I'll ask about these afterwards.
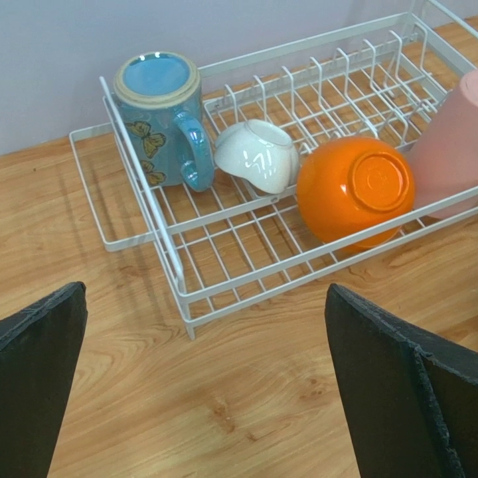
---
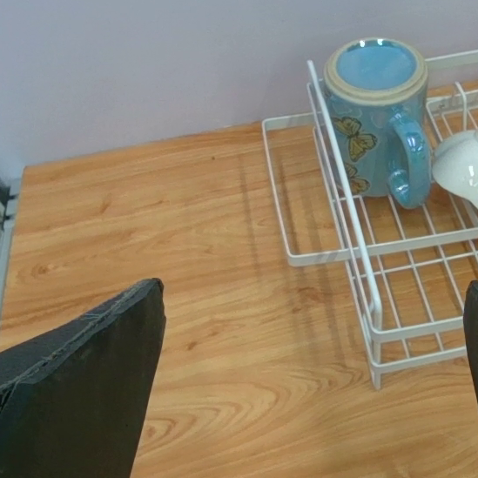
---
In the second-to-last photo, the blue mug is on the left.
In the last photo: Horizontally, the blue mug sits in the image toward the right.
